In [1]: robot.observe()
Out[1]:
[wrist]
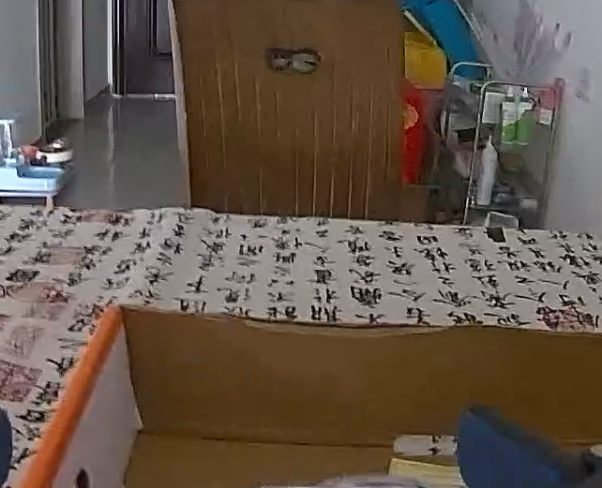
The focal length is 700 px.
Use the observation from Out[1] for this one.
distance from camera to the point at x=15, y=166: 263.0 centimeters
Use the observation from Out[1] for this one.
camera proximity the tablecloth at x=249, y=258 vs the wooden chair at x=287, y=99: the tablecloth
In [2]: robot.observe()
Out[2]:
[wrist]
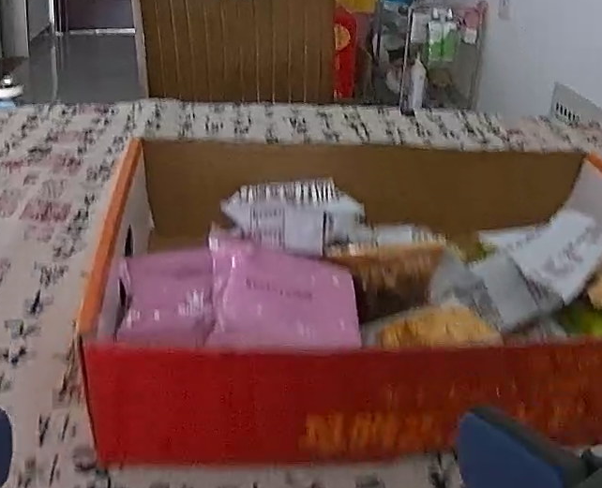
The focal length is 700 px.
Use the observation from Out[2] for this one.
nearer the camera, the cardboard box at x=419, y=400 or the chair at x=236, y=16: the cardboard box
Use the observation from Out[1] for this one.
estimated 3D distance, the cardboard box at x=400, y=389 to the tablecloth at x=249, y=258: 23.3 centimeters
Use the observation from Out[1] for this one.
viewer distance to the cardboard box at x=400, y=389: 31.7 centimeters
